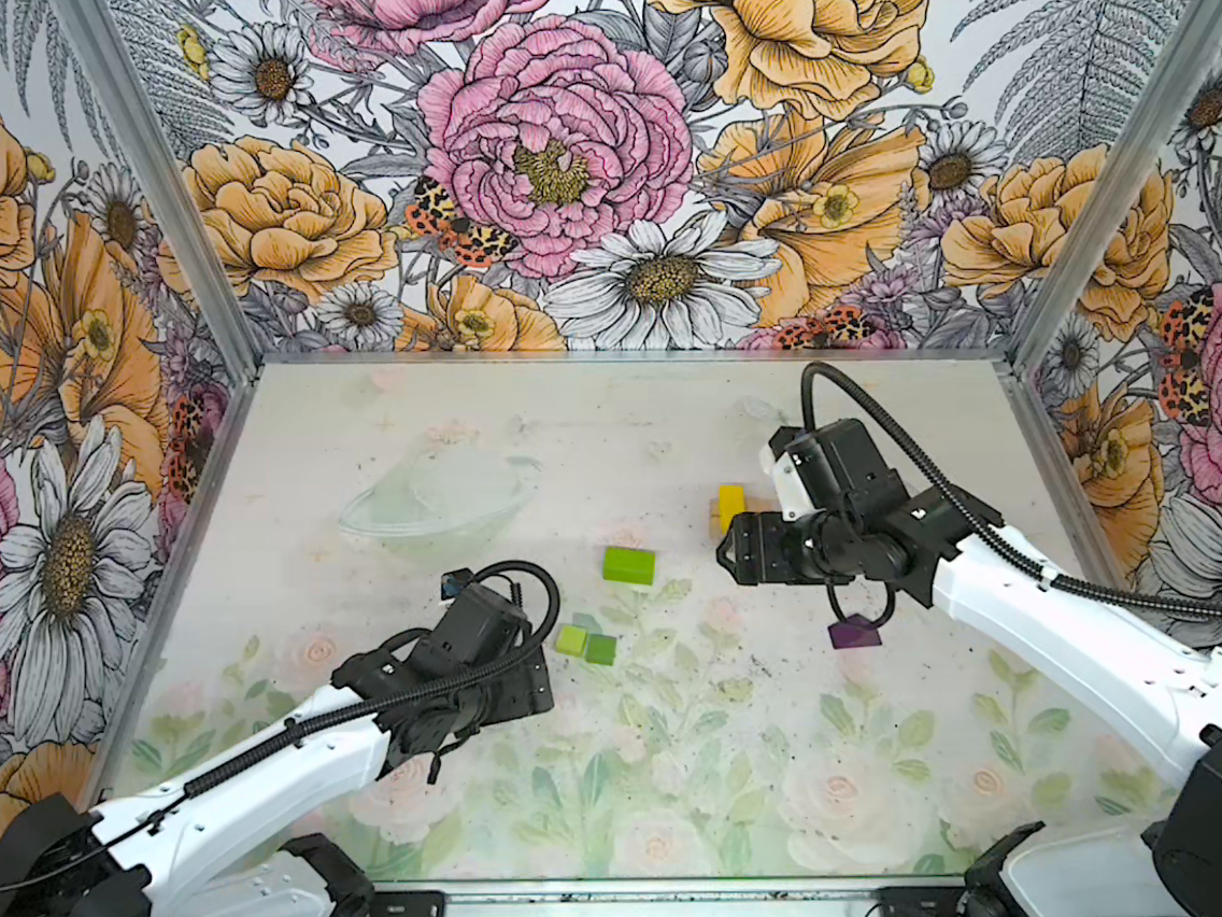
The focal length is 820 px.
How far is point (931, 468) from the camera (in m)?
0.559
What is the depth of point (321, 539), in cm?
103.7
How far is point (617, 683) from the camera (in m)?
0.914
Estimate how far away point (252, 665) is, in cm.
92.7
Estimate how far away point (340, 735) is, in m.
0.548
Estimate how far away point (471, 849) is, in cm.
80.7
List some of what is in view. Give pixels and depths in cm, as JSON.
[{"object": "large green block", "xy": [625, 565], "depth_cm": 101.7}]
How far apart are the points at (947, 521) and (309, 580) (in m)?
0.749
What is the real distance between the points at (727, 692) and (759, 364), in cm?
54.7
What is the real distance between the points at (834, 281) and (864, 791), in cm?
68.1
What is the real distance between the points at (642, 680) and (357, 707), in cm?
41.3
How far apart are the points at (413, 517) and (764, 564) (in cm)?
51.5
